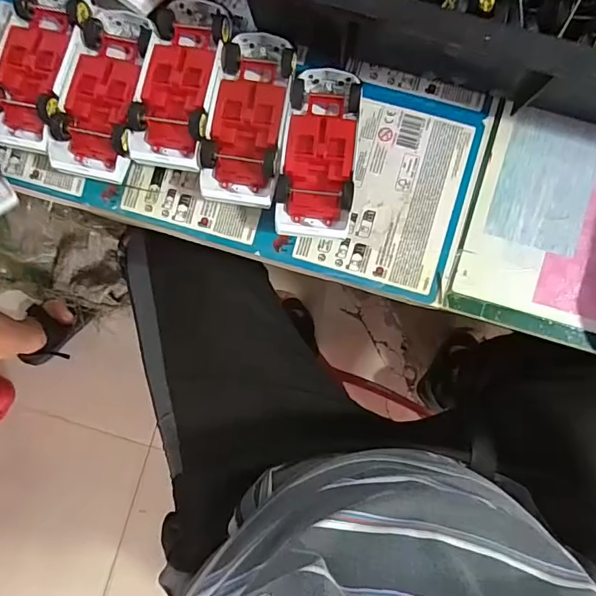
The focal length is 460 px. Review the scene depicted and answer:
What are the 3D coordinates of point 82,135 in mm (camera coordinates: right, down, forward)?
(-158, -119, 338)

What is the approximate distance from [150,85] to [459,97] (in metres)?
0.232

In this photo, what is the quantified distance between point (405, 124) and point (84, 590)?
45.93 inches

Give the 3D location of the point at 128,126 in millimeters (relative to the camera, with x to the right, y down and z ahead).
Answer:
(-120, -122, 327)

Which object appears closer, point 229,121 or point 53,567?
point 229,121

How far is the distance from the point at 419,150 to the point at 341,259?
10.3 cm

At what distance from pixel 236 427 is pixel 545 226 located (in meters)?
0.330

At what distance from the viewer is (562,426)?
0.487 m

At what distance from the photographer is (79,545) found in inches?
40.73

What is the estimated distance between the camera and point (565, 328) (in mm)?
348

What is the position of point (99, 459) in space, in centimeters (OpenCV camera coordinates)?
(-46.0, 37.5, 107.0)

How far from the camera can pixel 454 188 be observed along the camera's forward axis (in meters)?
0.354

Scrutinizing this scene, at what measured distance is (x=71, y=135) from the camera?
33.6 centimetres

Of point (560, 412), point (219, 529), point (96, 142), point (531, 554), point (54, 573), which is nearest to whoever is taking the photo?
point (531, 554)

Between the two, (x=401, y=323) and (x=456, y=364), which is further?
(x=401, y=323)

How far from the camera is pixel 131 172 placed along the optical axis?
0.367m

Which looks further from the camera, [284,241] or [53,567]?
[53,567]

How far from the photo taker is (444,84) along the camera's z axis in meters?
0.351

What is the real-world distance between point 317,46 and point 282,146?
0.094m

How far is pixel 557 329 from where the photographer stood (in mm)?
349

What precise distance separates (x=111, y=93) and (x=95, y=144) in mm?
39

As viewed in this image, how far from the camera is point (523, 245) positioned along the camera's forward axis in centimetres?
35.1

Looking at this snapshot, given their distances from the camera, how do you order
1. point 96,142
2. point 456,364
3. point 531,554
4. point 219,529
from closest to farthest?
point 531,554, point 96,142, point 219,529, point 456,364
